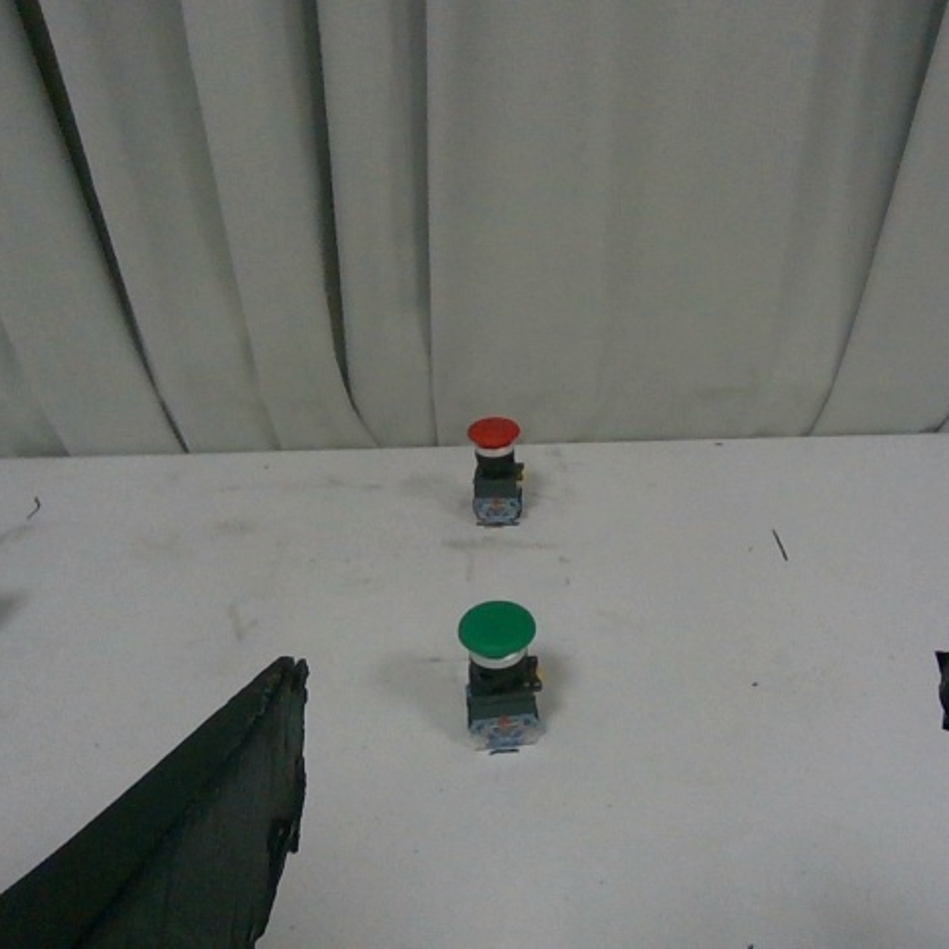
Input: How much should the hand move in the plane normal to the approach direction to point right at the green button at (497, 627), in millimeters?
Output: Move the gripper 26 millimeters left and 200 millimeters down.
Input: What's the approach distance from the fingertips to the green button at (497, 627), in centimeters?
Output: About 24.2 centimeters along the axis.
